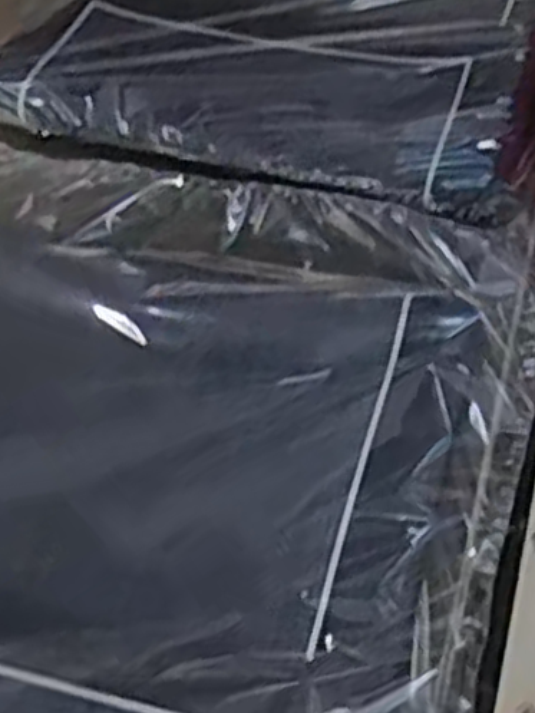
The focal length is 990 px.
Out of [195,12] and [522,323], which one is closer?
[522,323]

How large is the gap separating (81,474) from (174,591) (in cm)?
10.7

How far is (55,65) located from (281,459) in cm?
43.1

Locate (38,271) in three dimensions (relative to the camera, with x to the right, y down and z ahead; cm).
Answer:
(-16.0, -5.9, 70.8)

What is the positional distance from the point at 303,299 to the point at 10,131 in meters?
0.323

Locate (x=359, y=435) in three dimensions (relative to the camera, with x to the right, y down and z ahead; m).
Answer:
(0.056, 0.048, 0.605)

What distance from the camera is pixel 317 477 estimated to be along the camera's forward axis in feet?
1.965

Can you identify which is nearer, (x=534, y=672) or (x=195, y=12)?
(x=534, y=672)

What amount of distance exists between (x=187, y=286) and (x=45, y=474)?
0.154 metres

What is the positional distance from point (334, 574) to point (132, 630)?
0.119m

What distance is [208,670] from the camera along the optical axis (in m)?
0.539

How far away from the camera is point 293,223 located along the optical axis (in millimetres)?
724

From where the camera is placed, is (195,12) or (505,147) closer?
(505,147)

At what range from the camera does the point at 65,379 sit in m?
0.665

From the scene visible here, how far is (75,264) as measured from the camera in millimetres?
715

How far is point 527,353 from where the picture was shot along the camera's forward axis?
2.132ft

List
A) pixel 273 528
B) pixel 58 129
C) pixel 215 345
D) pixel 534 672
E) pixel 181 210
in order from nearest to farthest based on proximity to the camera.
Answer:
pixel 534 672, pixel 273 528, pixel 215 345, pixel 181 210, pixel 58 129

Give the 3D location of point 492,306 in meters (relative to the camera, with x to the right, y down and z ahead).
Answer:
(0.154, -0.034, 0.669)

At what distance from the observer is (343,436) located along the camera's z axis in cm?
60.8

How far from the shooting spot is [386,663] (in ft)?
1.732

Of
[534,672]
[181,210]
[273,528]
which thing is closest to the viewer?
[534,672]

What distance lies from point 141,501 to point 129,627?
0.083m

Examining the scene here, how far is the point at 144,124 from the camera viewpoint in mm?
801
